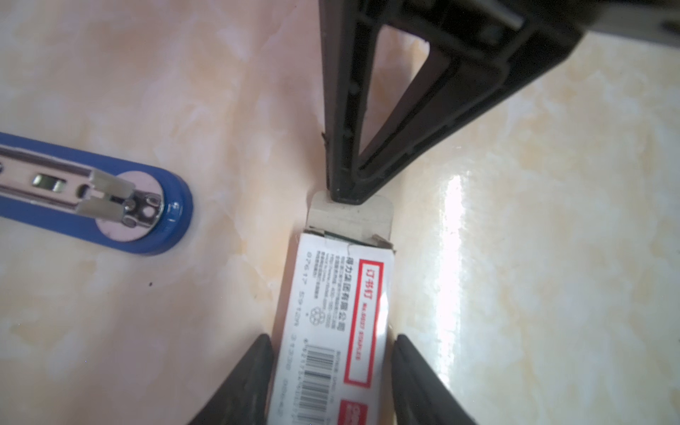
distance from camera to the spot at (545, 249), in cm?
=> Its depth is about 10.9 cm.
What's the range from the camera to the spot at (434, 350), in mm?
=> It's roughly 101 mm from the lens.
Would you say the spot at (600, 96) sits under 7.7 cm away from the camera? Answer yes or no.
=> No.
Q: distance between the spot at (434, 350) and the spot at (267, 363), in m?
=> Around 0.069 m, point to point.
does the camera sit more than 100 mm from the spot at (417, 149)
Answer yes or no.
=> No.
